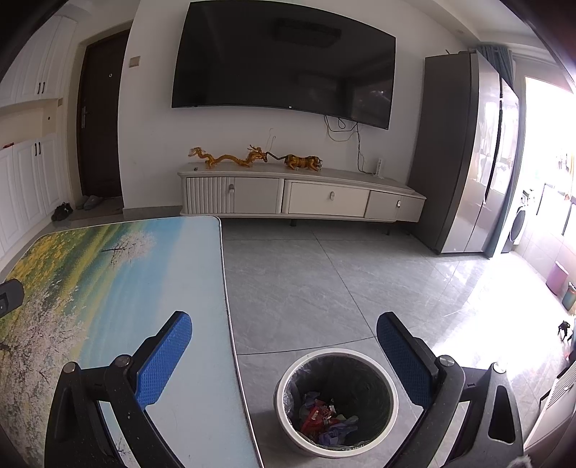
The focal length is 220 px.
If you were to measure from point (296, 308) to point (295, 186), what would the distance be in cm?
75.4

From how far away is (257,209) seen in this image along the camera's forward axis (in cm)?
134.8

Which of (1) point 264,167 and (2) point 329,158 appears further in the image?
(2) point 329,158

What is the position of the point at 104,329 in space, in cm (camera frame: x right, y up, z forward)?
(-22.8, -10.0, 19.7)

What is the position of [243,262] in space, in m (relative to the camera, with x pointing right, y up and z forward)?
(-0.211, -0.059, 1.143)

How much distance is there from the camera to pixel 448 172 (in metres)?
1.27

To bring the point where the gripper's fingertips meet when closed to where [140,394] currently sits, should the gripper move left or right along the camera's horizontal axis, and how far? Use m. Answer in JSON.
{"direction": "left", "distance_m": 0.049}

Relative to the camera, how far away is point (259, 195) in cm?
129.8

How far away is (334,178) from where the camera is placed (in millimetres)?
1341

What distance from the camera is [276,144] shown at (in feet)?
4.63

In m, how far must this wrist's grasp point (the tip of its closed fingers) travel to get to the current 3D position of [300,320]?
0.76

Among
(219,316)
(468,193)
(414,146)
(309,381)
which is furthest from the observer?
(414,146)

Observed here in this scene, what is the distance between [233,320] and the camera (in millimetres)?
812

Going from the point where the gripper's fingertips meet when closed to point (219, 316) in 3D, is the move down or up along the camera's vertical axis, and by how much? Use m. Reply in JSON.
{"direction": "down", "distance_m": 0.044}

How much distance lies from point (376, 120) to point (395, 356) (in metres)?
1.75

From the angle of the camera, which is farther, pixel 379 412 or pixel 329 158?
pixel 329 158

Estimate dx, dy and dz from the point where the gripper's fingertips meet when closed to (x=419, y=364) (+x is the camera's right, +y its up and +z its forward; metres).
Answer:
(0.049, -0.006, -0.066)

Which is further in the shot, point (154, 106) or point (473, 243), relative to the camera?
point (473, 243)

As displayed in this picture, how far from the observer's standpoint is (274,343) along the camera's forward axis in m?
0.74

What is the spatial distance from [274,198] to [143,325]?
3.898ft

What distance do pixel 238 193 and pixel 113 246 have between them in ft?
3.20

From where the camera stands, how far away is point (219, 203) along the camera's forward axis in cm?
127.3

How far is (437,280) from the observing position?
1.18 meters

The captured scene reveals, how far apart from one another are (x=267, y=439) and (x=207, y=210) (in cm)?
120.8

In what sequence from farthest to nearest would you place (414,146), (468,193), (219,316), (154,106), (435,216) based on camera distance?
(414,146), (435,216), (468,193), (154,106), (219,316)

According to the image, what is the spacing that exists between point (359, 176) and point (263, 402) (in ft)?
5.06

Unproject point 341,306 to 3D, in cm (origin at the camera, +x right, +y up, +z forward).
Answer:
(25.3, -24.5, 94.2)
